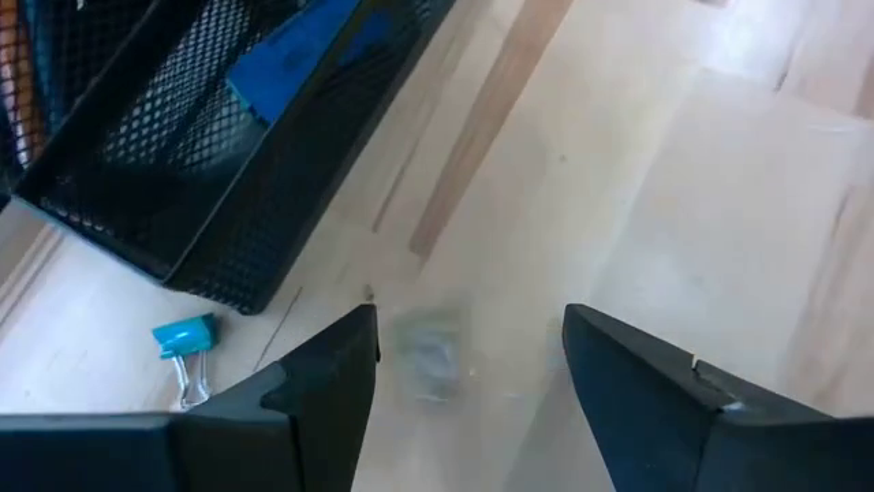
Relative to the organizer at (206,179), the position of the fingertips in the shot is lower.
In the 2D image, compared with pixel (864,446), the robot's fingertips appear higher.
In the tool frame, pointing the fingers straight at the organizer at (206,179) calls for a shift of 3in left and 1in up.
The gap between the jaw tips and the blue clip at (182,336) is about 3in.
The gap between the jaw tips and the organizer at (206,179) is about 4in.
